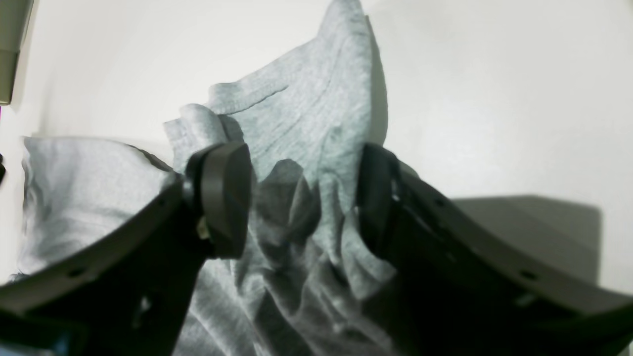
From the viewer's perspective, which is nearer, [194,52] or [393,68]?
[393,68]

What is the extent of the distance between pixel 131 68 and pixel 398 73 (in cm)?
21.6

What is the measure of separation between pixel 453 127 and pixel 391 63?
0.04 m

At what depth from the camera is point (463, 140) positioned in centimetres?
11.2

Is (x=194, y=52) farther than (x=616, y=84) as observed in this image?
Yes

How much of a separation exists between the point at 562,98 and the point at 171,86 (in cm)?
22.1

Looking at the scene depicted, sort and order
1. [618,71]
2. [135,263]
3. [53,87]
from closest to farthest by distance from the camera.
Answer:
[135,263] → [618,71] → [53,87]

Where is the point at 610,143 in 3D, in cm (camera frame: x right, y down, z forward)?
(10.1, -1.2, 9.1)

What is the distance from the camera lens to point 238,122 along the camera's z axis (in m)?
0.15

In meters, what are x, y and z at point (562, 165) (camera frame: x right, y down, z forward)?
(0.089, -0.005, 0.098)

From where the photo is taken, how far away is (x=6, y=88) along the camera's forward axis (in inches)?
13.96

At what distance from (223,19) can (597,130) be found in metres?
0.19

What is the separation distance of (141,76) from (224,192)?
0.619 feet

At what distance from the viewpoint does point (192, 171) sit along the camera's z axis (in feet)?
0.27

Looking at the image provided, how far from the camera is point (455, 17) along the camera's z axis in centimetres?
11.2

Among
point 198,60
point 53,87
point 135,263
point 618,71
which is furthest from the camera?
point 53,87

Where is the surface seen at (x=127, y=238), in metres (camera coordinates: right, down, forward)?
(-0.045, 0.014, 0.065)

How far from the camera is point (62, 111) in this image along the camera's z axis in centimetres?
28.0

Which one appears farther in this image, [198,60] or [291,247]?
[198,60]

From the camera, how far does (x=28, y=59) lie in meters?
0.33

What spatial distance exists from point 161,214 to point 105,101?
23.1 centimetres

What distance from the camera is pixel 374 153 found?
9.9cm

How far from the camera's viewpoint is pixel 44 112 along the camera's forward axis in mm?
303
